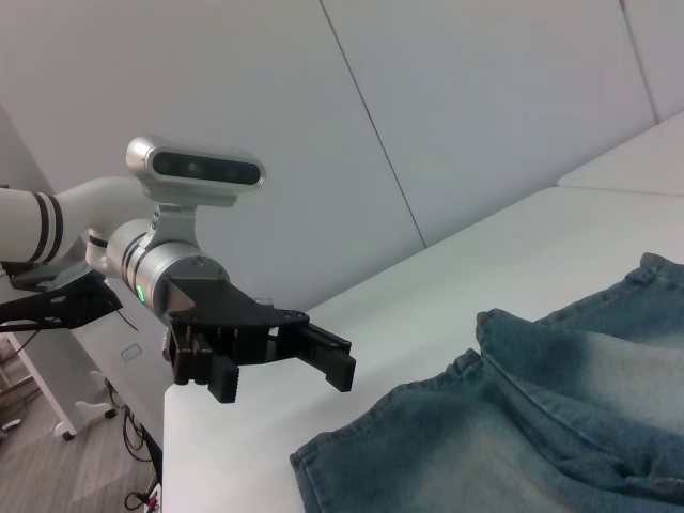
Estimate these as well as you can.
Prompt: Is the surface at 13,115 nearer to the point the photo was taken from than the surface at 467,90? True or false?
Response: True

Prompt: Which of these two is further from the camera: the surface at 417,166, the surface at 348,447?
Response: The surface at 417,166

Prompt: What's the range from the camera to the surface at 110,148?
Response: 30.6in

